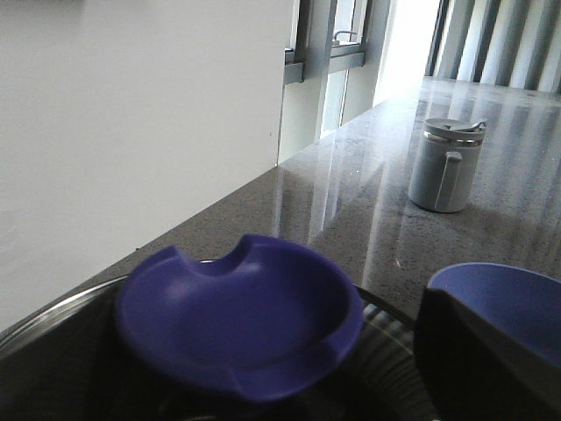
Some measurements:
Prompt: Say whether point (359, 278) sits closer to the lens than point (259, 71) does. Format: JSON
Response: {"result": true}

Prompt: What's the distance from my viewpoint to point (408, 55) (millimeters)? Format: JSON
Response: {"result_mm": 2243}

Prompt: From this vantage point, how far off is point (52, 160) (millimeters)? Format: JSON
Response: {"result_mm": 353}

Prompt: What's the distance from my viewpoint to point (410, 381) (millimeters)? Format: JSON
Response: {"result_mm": 142}

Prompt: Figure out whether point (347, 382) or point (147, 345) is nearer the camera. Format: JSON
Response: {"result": "point (147, 345)"}

